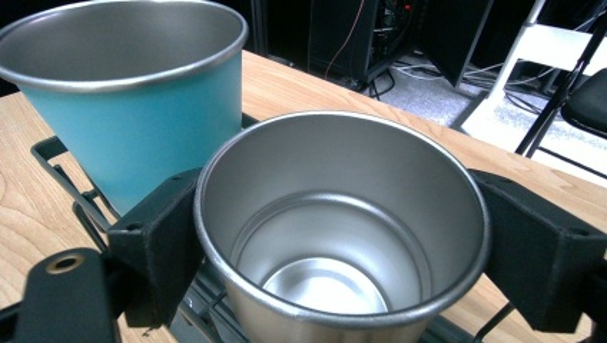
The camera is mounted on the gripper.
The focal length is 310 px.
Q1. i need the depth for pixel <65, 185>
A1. Approximately 138 mm.

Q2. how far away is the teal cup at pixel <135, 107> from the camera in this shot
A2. Approximately 92 mm.

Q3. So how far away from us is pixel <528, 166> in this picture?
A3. Approximately 308 mm.

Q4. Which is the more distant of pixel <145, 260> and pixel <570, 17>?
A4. Pixel <570, 17>.

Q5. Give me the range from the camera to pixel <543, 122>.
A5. Approximately 823 mm.

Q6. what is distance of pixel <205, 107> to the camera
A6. Approximately 108 mm.

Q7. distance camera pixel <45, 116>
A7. Approximately 100 mm.

